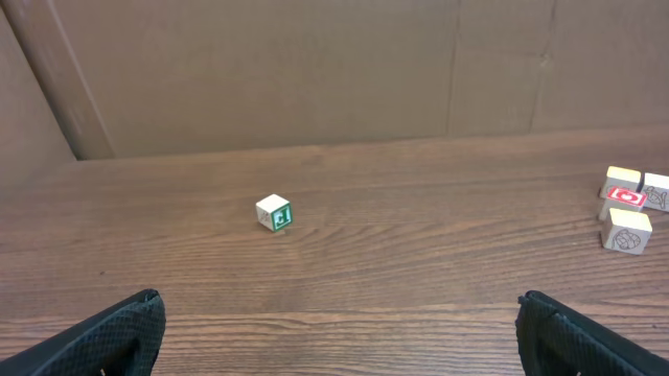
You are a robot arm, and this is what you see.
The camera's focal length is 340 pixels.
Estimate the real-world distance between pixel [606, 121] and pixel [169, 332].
roughly 72.9 centimetres

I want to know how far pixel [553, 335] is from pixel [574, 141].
roughly 59.2 centimetres

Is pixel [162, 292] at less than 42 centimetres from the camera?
yep

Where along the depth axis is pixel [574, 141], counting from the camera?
roughly 54.6 centimetres

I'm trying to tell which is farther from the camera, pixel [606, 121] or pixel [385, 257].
pixel [606, 121]

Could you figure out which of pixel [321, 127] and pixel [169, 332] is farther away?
pixel [321, 127]

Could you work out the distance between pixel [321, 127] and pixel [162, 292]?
roughly 38.9 centimetres

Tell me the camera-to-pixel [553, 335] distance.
roughly 7.3 centimetres

